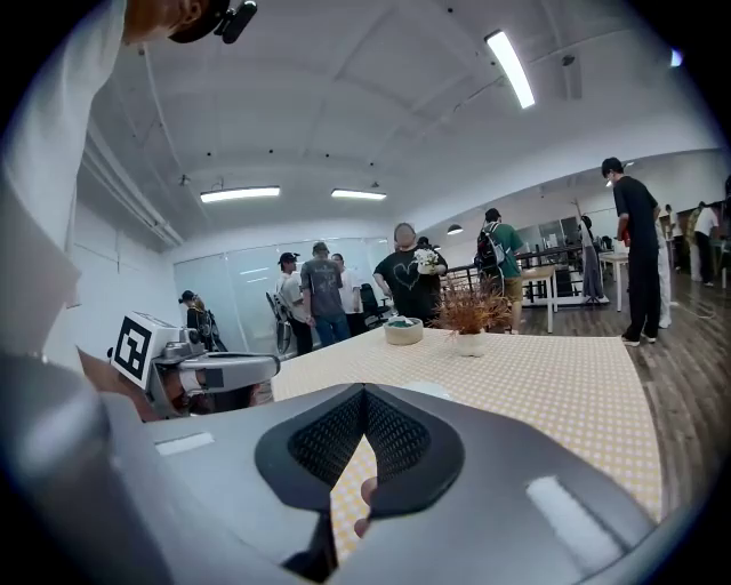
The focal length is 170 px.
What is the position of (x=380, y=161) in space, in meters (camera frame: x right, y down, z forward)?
(0.309, -2.849, 3.152)

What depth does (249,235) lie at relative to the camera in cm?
301.7

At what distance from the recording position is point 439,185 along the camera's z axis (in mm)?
3334

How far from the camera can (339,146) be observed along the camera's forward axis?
2.529 metres

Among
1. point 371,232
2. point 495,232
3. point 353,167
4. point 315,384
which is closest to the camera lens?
point 315,384

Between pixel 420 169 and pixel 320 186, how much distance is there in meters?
2.406

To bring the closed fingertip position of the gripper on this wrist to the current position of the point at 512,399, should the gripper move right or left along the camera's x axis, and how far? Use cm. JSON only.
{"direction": "right", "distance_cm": 32.0}

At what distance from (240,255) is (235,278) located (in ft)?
1.525

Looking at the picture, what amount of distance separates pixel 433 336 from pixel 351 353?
399mm

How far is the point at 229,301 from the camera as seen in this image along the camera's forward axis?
9.145ft

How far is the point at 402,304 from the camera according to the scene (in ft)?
5.211

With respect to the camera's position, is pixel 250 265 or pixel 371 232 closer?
pixel 250 265

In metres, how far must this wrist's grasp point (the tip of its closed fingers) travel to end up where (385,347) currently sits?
0.706

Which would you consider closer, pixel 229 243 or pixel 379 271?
pixel 379 271

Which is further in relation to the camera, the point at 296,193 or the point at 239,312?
the point at 296,193

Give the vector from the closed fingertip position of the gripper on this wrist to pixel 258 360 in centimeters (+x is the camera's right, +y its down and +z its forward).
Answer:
(-10.7, 1.6, 5.2)

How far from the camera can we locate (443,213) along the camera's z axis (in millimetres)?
3475

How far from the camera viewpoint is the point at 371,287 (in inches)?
167.25

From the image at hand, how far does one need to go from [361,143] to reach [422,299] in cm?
306.5

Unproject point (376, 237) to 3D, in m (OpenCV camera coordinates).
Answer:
(0.269, -1.568, 4.545)

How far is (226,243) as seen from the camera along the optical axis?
279.3cm

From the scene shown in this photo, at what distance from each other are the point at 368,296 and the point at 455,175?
127.98 inches

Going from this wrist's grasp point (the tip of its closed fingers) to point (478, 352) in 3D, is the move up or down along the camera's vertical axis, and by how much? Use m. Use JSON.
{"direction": "down", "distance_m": 0.132}

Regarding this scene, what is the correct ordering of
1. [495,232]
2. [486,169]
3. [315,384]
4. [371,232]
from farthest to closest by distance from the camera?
[371,232] → [486,169] → [495,232] → [315,384]

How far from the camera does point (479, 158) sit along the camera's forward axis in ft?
7.957

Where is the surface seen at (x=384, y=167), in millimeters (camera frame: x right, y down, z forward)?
(402, -2867, 3358)

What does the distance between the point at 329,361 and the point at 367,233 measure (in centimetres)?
413.8
